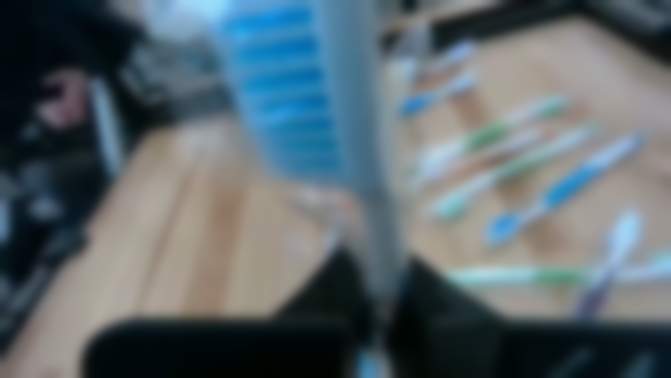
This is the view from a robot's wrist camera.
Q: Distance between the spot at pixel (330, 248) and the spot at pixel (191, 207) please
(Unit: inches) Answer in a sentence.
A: I'd say 7.8 inches.
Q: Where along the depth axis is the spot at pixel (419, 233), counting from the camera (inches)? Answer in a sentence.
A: It's roughly 11.9 inches from the lens.
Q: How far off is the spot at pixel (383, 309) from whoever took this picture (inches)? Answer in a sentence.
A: The depth is 3.0 inches.
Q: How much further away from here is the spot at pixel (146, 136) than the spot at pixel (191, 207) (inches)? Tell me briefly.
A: 6.5 inches behind.
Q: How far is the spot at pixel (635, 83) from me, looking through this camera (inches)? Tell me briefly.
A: Roughly 14.2 inches.
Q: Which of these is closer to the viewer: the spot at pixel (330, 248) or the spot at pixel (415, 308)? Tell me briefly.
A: The spot at pixel (415, 308), by the look of it.
